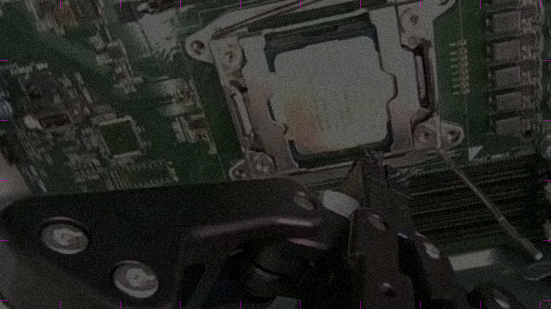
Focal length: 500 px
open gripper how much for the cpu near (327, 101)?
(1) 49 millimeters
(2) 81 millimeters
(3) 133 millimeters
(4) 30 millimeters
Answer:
1
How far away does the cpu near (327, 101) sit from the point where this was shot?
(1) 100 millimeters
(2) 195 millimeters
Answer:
2
